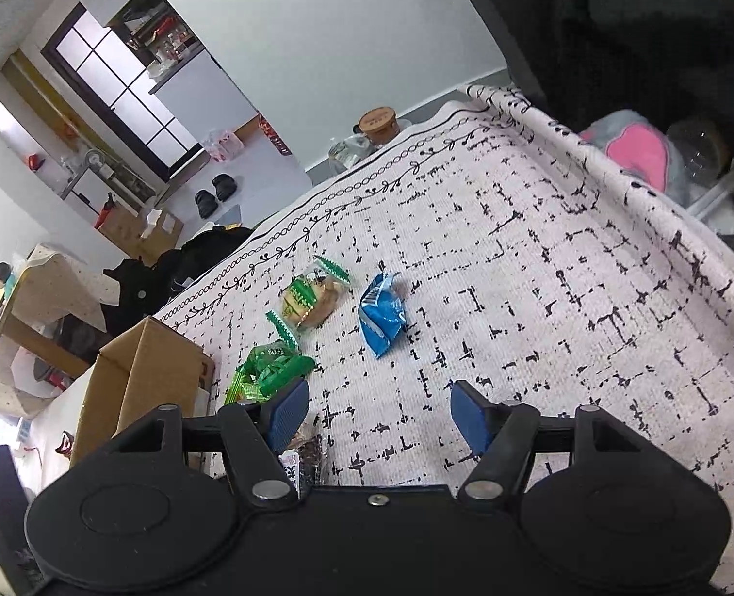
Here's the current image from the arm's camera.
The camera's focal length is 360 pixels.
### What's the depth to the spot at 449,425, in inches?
I'd say 8.2 in.

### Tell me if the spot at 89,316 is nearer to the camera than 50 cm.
nope

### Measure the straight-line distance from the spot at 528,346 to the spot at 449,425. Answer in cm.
About 6.8 cm.

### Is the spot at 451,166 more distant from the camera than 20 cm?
yep

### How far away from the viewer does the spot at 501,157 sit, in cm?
28.6 cm or so.

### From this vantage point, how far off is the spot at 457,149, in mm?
The depth is 326 mm.

